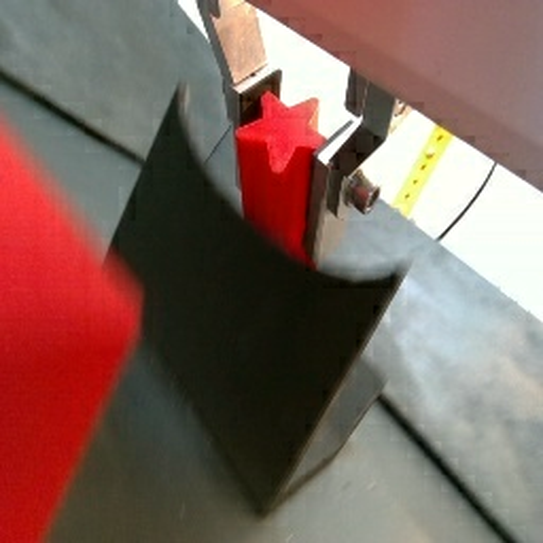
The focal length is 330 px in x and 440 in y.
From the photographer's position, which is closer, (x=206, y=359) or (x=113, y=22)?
(x=206, y=359)

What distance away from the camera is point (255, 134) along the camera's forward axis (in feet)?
0.384

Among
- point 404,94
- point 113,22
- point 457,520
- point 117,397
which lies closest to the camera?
point 404,94

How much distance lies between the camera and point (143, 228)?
155mm

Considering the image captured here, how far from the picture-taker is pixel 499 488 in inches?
10.40

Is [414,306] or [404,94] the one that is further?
[414,306]

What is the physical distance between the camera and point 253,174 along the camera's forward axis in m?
0.119

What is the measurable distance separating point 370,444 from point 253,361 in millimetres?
138

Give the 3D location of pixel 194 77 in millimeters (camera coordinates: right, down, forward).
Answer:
(-103, -214, 480)

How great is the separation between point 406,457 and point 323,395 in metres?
0.183

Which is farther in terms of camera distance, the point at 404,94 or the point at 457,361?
the point at 457,361

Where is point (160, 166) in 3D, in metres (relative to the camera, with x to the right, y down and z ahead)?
(-0.048, -0.037, 0.153)

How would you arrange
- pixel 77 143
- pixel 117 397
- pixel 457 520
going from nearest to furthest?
1. pixel 117 397
2. pixel 457 520
3. pixel 77 143

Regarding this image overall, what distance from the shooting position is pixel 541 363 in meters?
0.327

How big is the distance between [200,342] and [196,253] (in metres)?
0.027

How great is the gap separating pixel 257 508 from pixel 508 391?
307 millimetres

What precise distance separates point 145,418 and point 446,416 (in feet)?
0.923

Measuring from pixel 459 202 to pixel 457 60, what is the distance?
52.9 cm

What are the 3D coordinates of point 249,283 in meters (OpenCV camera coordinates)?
(-0.006, 0.003, 0.122)

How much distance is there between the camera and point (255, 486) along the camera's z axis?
0.367ft

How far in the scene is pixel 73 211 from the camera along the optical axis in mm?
184

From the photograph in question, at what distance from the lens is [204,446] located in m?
0.115

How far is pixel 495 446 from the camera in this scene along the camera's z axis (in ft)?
0.923
